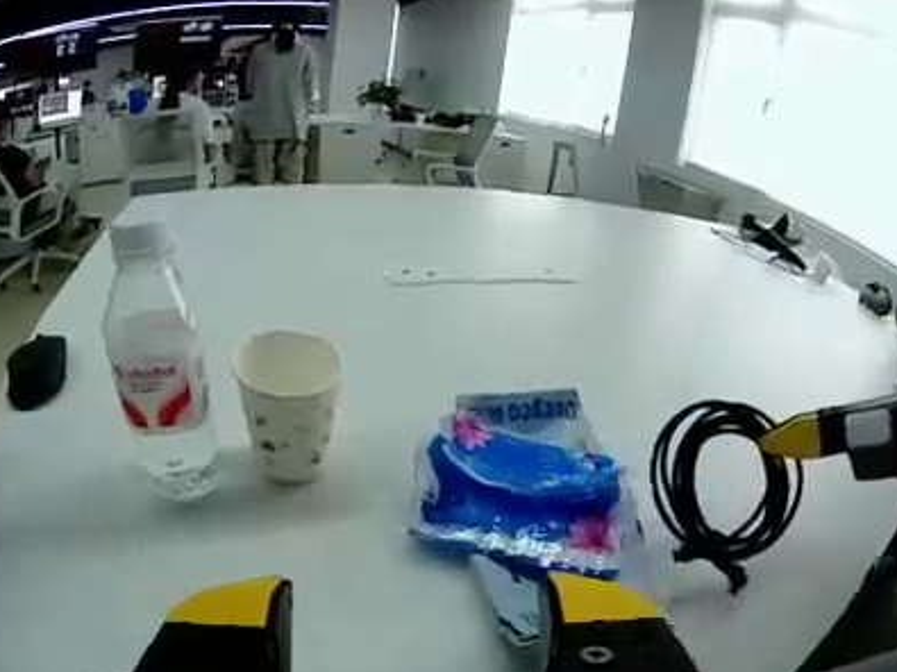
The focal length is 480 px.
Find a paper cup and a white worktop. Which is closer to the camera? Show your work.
Paper cup: at (284, 402), depth ≈ 25.7 cm
White worktop: at (587, 318), depth ≈ 58.1 cm
Comparison: 25.7 < 58.1
Closer to the camera: paper cup
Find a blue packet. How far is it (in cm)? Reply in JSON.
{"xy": [521, 489], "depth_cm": 28.8}
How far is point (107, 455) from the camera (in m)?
0.295
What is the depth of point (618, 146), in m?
3.090
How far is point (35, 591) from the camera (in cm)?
19.2
